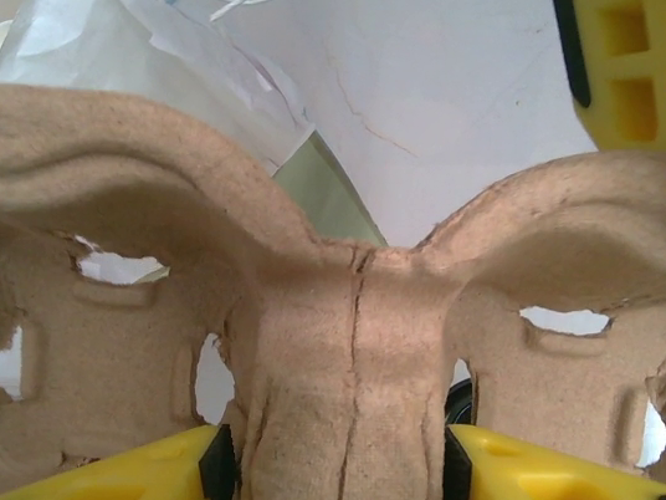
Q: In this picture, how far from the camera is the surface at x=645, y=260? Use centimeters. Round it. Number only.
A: 7
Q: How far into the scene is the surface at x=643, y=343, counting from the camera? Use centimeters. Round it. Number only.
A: 10
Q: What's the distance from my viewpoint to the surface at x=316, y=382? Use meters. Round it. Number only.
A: 0.07
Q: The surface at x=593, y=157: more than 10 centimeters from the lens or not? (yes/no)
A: no
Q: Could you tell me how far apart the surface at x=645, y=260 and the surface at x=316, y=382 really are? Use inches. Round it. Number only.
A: 2
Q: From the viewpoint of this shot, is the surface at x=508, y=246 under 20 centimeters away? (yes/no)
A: yes
